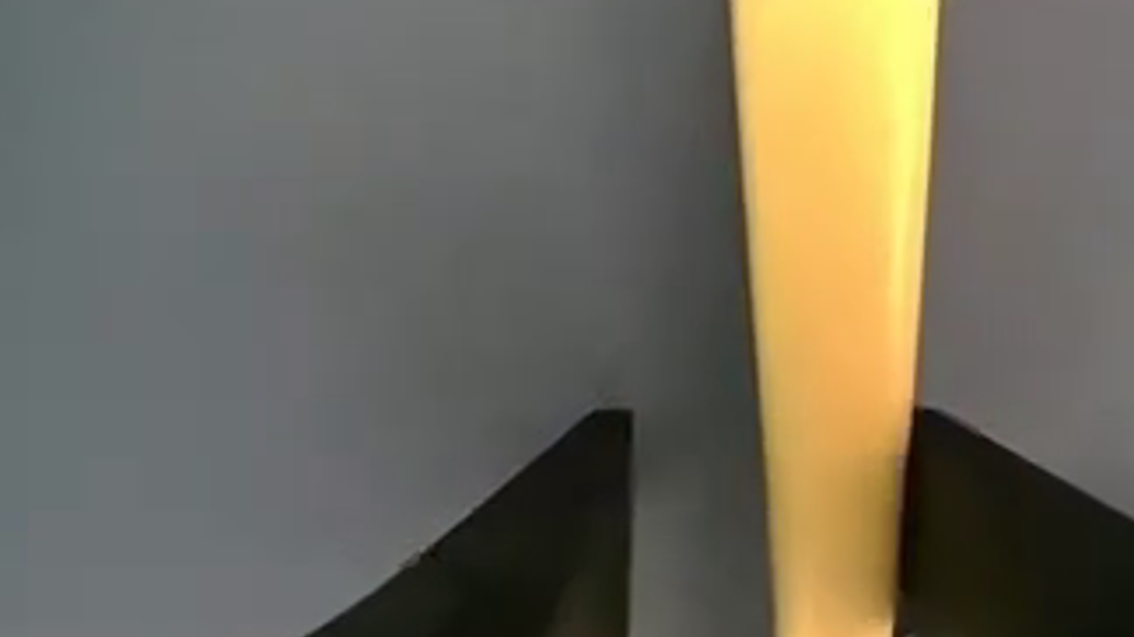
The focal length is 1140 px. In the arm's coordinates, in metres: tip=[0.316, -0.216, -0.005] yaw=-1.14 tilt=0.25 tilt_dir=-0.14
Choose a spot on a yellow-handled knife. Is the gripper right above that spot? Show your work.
Yellow-handled knife: at (831, 141)
Where the gripper would land: (759, 454)
Error right in the picture ≈ 0.002 m
Error up in the picture ≈ 0.031 m
Picture right, in the arm's axes = (cos(yaw), sin(yaw)) = (cos(-1.14), sin(-1.14)) = (0.418, -0.909)
Picture up, in the arm's axes = (-sin(yaw), cos(yaw)) = (0.909, 0.418)
Move = error right × picture right + error up × picture up = 0.002 × (0.418, -0.909) + 0.031 × (0.909, 0.418) = (0.029, 0.011) m
New position = tip + move = (0.316, -0.216) + (0.029, 0.011) = (0.345, -0.205) m
Length of the move = √(0.029² + 0.011²) = 0.031 m
Lined up (within 0.02 m)? 0.031 ≥ 0.02, so no
